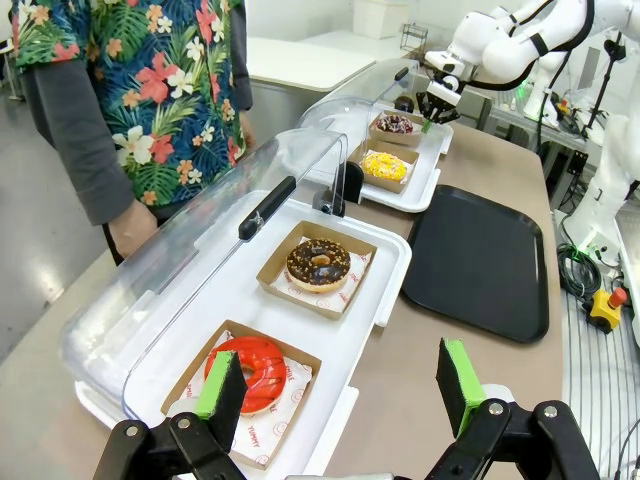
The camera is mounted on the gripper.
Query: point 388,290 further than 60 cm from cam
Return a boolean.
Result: false
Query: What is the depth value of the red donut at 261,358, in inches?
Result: around 15.3 in
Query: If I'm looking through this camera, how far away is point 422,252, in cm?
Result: around 59.7 cm
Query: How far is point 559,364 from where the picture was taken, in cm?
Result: around 44.3 cm
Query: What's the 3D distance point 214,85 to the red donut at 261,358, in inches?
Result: around 19.2 in
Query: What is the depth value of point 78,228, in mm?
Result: around 1690 mm
